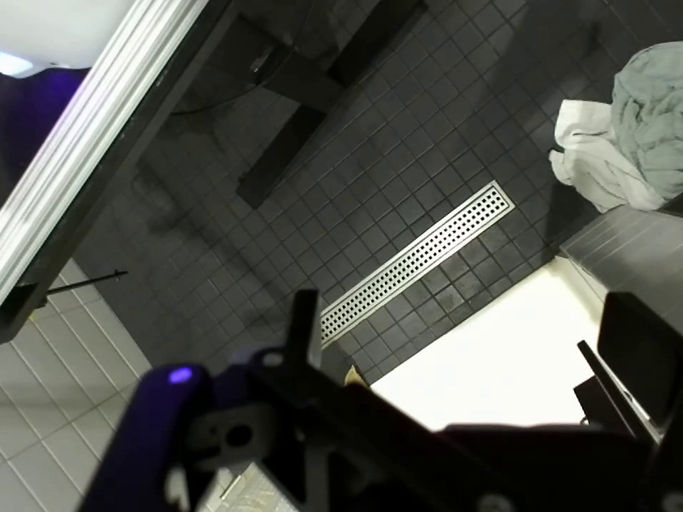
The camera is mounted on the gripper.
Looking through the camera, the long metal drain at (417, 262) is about 118.0 centimeters away.
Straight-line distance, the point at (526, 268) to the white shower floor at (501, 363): 21.2 centimeters.
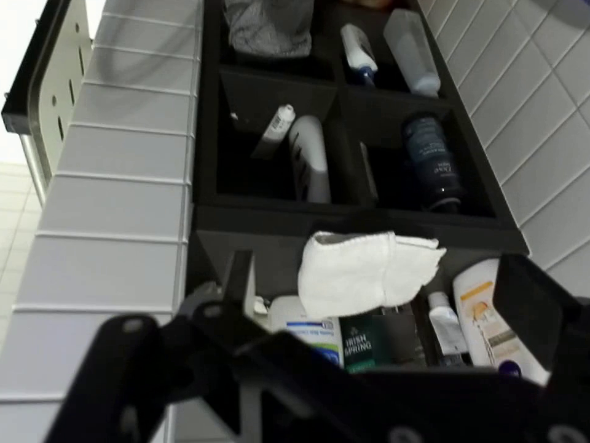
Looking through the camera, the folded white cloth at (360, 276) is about 55.2 centimeters away.
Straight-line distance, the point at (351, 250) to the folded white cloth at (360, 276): 5.3 centimeters.
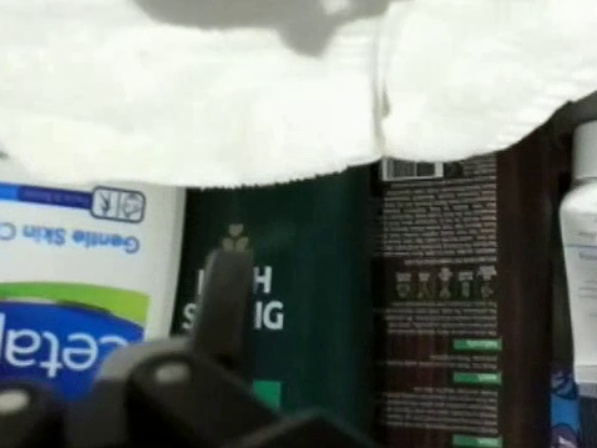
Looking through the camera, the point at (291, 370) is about 28.9 centimeters away.
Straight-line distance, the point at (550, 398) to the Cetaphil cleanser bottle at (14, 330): 17.7 centimeters.
